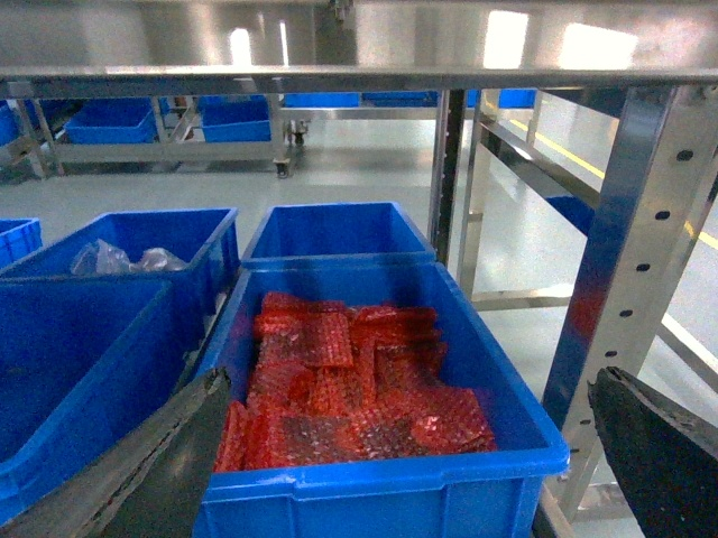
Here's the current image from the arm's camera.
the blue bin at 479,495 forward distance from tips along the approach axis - 16.4 cm
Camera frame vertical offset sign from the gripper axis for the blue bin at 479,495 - down
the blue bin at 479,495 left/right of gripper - right
